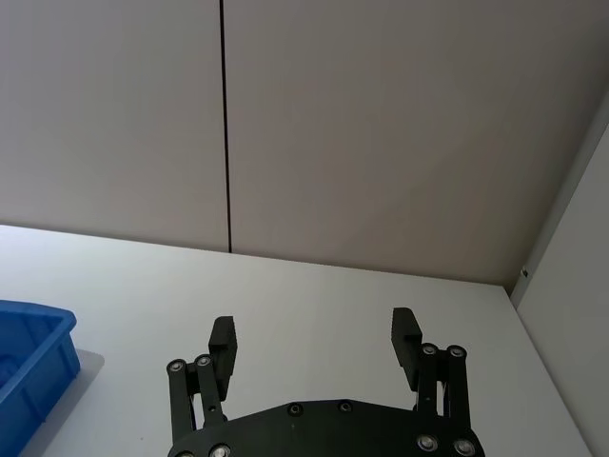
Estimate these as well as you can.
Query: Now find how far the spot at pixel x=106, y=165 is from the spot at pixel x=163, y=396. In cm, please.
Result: 34.4 centimeters
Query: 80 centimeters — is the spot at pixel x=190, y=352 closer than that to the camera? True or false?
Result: true
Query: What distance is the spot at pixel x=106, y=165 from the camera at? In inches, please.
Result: 21.4 inches
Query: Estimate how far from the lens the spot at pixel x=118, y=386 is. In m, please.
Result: 0.383 meters
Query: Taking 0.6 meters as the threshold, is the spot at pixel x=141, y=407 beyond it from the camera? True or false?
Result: false
